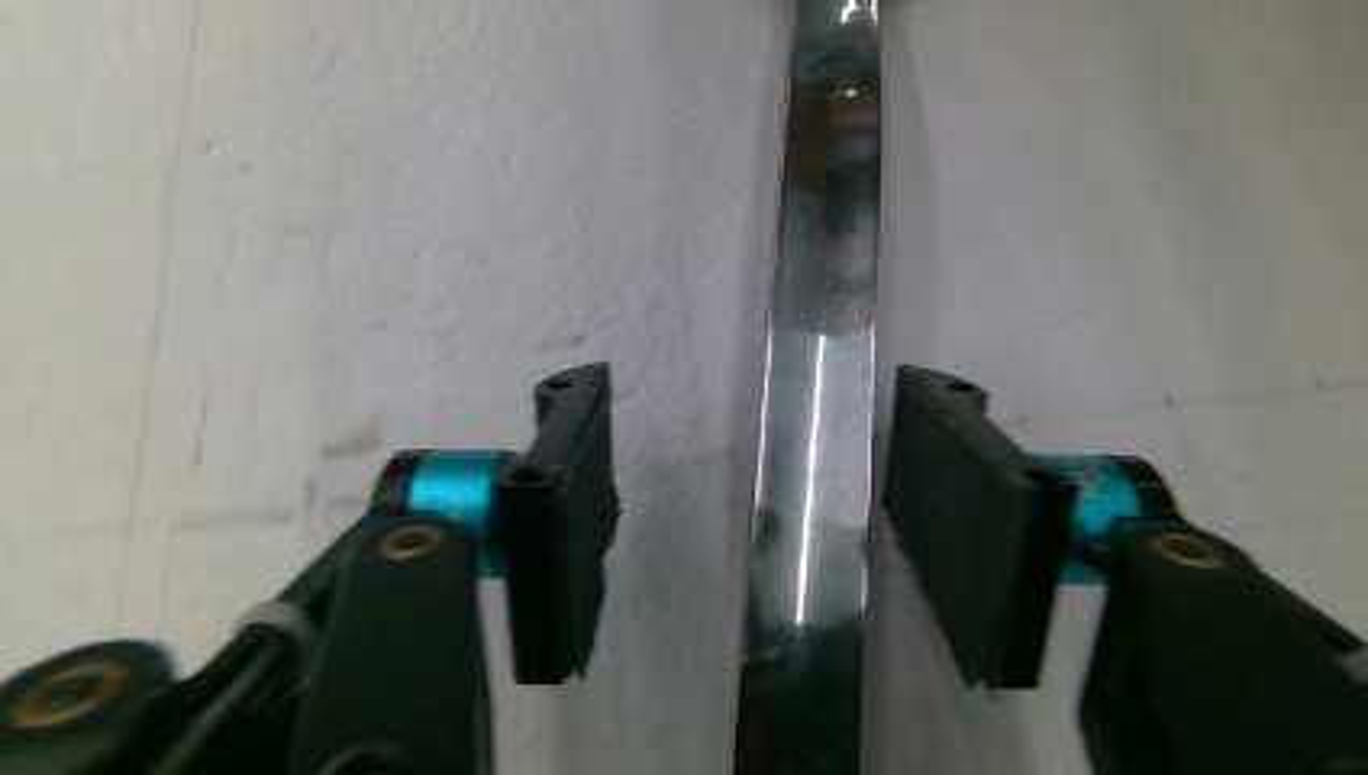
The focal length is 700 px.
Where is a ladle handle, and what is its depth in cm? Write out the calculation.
Position in the image: (814, 405)
Edge pixels: (765, 384), (871, 391)
Span in the image = sqrt((871 - 765)**2 + (391 - 384)**2) = 106 px
Actual span ~ 1.4 cm
Distance from the camera = focal length * actual span / span in the image = 700 * 1.4 / 106 = 9.2 cm
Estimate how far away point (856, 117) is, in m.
0.108
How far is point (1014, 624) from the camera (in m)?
0.068
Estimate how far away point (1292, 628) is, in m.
0.056
